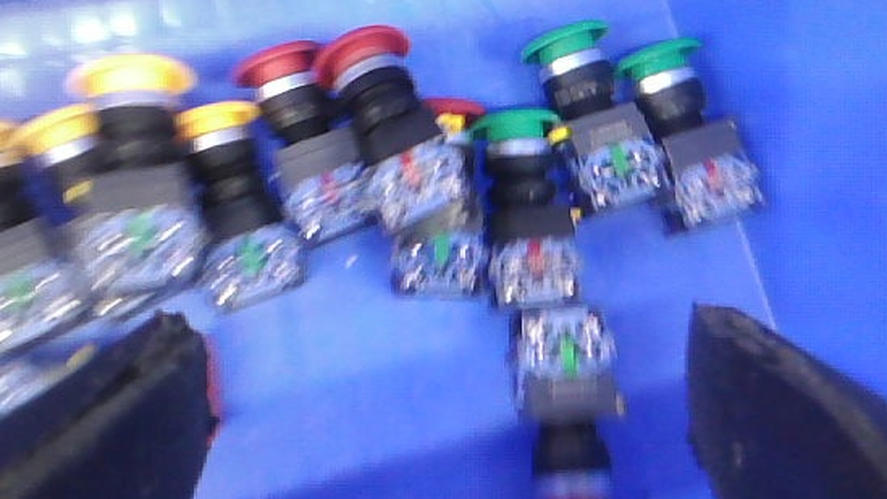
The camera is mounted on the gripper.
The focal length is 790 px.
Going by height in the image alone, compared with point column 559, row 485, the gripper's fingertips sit higher.
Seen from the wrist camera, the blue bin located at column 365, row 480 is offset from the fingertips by 2.6 cm to the left.
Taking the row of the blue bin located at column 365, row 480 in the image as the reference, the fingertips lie above it.
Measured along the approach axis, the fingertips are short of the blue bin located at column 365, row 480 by 14.9 cm.
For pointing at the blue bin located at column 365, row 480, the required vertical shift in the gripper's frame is down.
